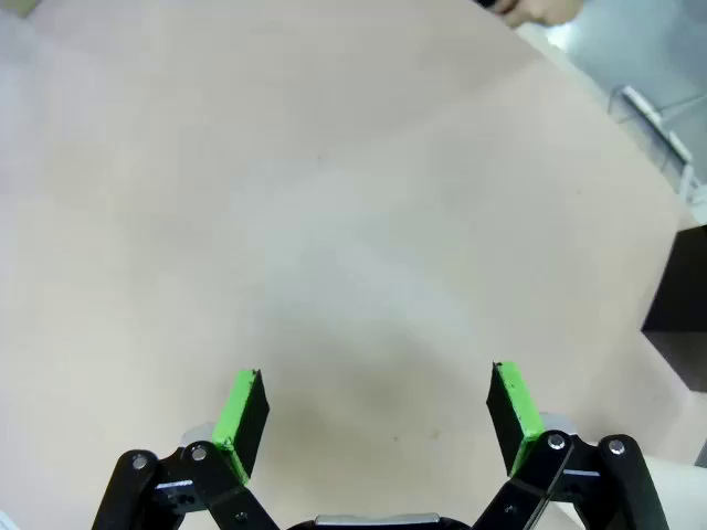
range the black box at pixel x=678, y=321 to point x=222, y=188 (cm)	35
estimated depth of the black box at pixel x=678, y=321 (cm)	24
point x=222, y=188 range from camera (cm)	25
range to point x=695, y=254 (cm)	25
point x=622, y=262 depth (from camera) (cm)	28
distance camera to point x=613, y=173 (cm)	28
camera-to-point x=343, y=241 distance (cm)	25
point x=59, y=142 distance from point x=41, y=295 (cm)	11
